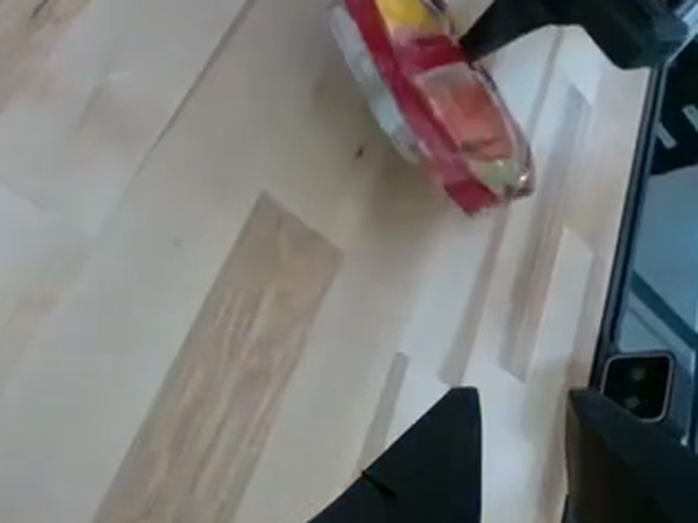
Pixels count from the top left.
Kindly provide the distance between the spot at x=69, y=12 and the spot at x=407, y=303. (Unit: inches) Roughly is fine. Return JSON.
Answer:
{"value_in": 7}
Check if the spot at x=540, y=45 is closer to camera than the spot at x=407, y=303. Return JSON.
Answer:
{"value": false}
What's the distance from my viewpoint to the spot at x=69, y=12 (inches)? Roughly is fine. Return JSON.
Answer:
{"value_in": 11}
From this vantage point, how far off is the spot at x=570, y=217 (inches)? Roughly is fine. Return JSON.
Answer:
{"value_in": 17}
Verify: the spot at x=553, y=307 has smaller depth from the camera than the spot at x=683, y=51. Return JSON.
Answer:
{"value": true}
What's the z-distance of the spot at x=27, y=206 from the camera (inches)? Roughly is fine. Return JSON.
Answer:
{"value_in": 10}
